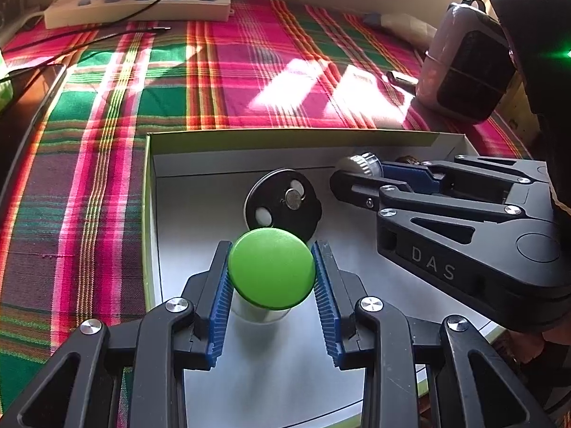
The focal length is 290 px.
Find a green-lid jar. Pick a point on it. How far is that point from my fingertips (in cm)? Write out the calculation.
Where the fingertips would meet: at (272, 251), depth: about 13.1 cm
Green-lid jar: at (272, 268), depth: about 10.2 cm
Forward = object depth - fingertip depth = 10.2 - 13.1 = -2.9 cm
Right of the fingertips: about 0.0 cm
Down from the fingertips: about -0.1 cm
Distance = sqrt(forward^2 + right^2 + down^2) = sqrt((-2.9)^2 + 0.0^2 + (-0.1)^2) = 2.9 cm
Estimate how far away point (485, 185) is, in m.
0.125
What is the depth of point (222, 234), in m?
0.148
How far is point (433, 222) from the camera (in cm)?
9.6
